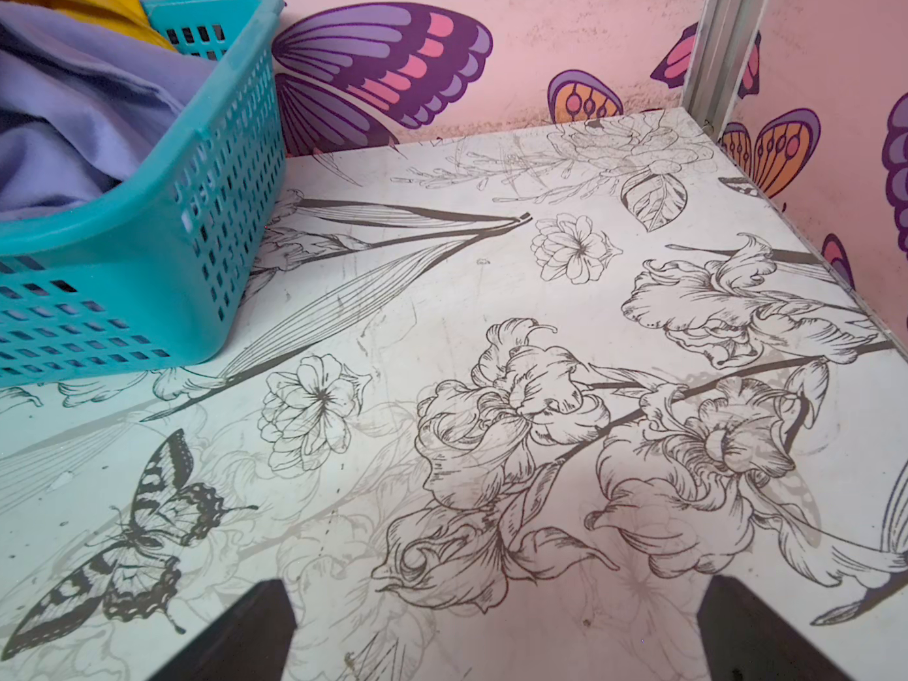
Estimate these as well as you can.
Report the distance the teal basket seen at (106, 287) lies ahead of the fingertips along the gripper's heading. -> about 111 millimeters
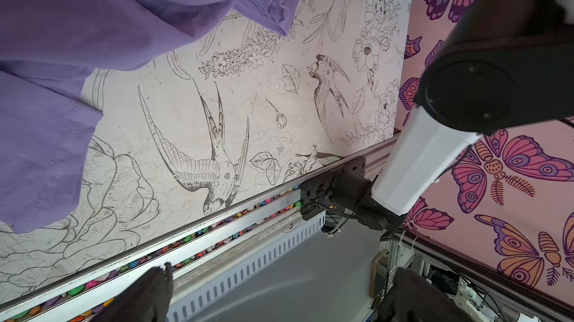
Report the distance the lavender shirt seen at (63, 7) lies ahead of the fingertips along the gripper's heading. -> about 125 millimeters
